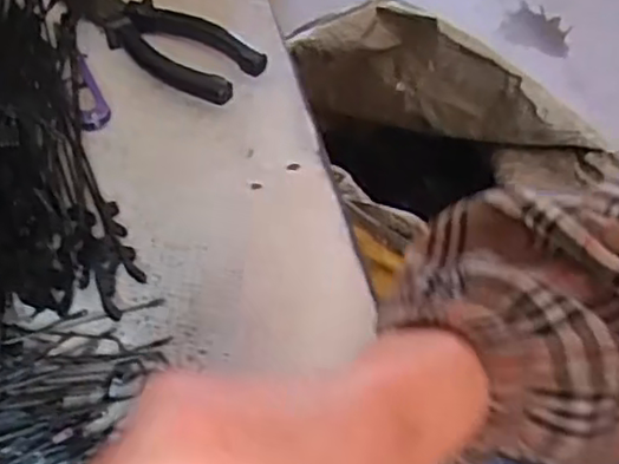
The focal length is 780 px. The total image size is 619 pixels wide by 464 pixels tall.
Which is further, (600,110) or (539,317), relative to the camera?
(600,110)

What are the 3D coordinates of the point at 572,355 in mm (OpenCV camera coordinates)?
(85, 40, 258)

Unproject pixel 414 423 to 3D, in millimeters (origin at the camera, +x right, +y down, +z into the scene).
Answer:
(32, 58, 240)

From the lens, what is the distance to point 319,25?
771 millimetres

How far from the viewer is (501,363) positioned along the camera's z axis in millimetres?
255

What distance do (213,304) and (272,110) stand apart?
0.434ft

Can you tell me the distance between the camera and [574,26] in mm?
1681

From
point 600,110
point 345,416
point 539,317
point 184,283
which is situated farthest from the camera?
point 600,110

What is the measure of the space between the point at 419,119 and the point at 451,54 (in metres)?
0.108

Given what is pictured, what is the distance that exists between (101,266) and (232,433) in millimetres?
178

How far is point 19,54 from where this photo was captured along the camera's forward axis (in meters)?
0.463

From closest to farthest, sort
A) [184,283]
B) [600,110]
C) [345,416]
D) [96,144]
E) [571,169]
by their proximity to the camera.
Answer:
[345,416]
[184,283]
[96,144]
[571,169]
[600,110]

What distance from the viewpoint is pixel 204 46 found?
18.51 inches

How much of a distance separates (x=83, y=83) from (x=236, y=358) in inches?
8.16

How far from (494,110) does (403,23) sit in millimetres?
125

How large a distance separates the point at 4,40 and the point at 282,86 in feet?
0.567

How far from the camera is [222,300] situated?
0.366 m

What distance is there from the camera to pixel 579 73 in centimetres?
162.7

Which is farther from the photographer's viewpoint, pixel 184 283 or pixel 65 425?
pixel 184 283

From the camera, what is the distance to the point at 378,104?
0.853 meters

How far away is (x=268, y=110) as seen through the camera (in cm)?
44.4

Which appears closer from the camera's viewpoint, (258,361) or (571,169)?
(258,361)

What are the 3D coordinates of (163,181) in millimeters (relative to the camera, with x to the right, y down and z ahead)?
(-79, -27, 415)
